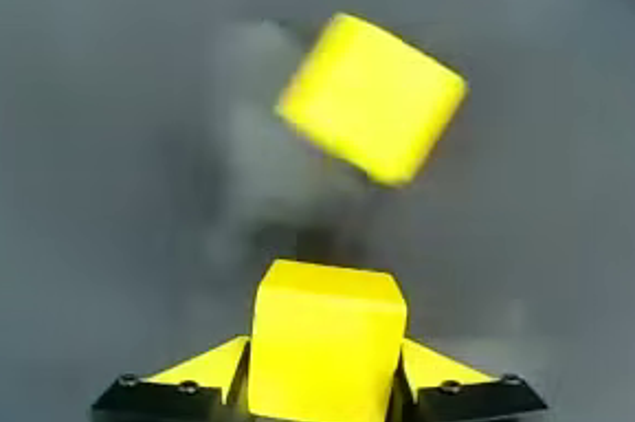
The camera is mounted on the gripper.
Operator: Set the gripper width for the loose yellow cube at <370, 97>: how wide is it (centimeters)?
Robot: It's about 3.9cm across.
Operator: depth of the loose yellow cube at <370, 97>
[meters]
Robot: About 0.107m from the camera.
